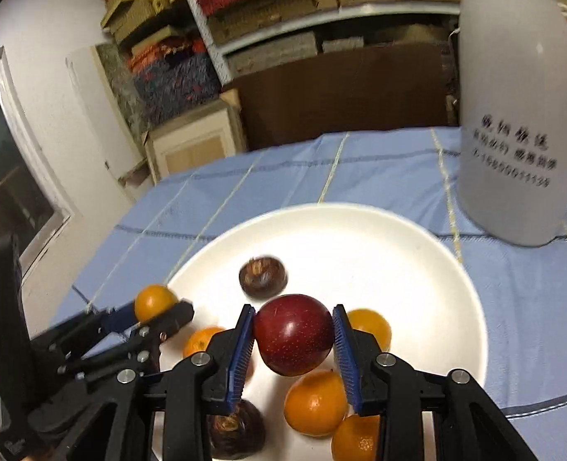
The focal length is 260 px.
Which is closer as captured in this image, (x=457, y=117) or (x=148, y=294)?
(x=148, y=294)

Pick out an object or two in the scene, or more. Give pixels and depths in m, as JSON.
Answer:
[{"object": "dark red plum", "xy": [295, 340], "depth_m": 0.101}, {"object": "plate", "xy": [417, 255], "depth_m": 0.174}, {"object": "orange", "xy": [155, 302], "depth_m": 0.162}]

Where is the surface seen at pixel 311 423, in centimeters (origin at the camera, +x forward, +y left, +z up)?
(10.3, -1.4, -9.9)

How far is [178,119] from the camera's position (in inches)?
43.26

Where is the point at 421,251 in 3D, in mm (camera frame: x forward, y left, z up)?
(172, -104, -14)

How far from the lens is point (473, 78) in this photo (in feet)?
0.448

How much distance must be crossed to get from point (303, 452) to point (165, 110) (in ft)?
5.028

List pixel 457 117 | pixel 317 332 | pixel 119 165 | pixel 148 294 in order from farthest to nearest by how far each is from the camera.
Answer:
pixel 119 165 > pixel 457 117 > pixel 148 294 > pixel 317 332

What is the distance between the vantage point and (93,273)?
0.376 m

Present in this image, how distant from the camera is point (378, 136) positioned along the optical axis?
0.396 meters

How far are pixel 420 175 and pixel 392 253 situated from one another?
15.2cm

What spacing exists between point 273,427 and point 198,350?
0.071m

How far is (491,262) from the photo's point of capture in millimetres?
167

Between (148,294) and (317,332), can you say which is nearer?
(317,332)

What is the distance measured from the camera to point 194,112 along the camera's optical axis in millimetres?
1050

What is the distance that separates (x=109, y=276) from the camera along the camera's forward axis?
1.149 feet

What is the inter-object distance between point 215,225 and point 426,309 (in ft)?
0.928

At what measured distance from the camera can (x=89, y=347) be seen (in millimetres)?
135
